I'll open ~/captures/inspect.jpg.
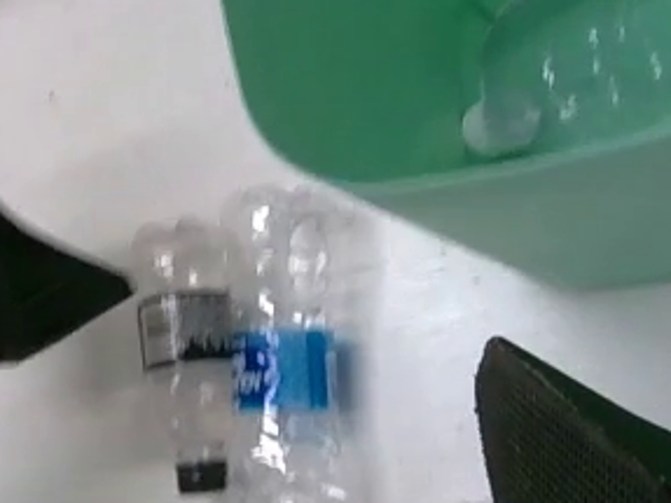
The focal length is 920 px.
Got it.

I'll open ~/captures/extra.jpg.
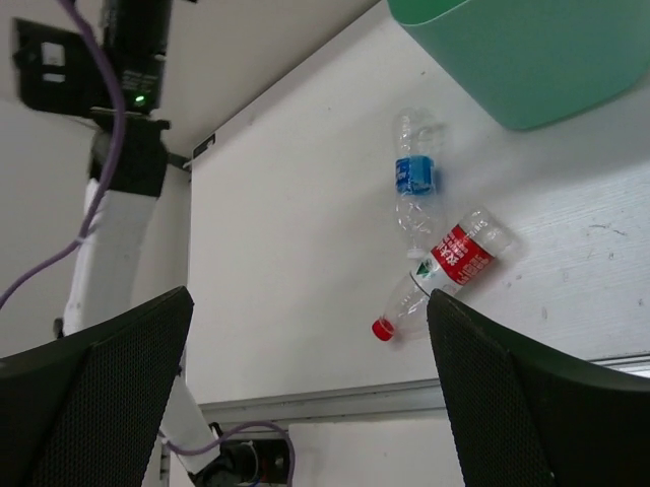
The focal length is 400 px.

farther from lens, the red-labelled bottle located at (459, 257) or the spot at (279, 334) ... spot at (279, 334)
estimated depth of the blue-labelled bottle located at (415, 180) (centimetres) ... 56.4
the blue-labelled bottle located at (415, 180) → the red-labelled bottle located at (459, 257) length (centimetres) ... 13.7
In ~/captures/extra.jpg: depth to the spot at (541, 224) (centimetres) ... 48.8
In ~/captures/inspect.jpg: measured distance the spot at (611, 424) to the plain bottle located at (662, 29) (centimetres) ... 41.3
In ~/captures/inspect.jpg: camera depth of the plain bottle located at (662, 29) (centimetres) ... 47.7
